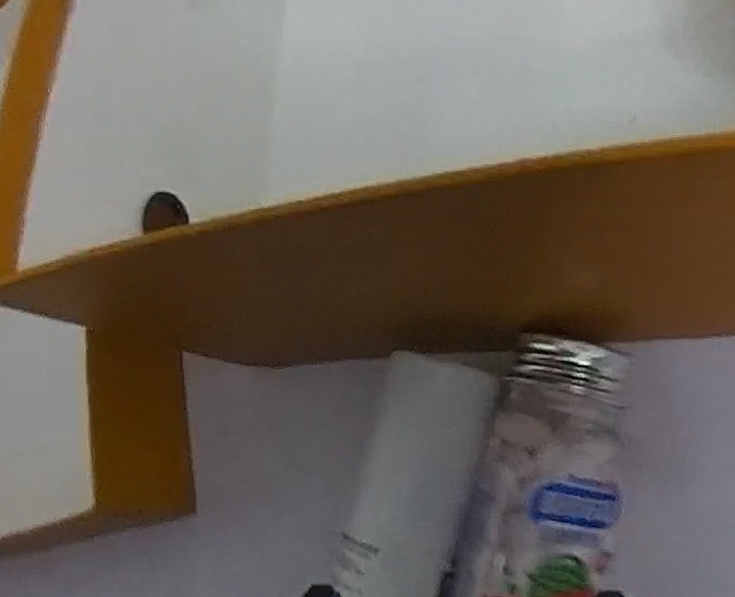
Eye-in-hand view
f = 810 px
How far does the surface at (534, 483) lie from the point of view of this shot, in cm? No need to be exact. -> Roughly 21 cm
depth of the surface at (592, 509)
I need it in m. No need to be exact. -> Roughly 0.21 m
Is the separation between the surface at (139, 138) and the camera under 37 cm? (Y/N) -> Y
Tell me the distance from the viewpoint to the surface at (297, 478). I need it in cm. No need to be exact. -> Roughly 29 cm
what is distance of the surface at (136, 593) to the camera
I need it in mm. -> Roughly 324 mm
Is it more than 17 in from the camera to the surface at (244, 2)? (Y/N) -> N
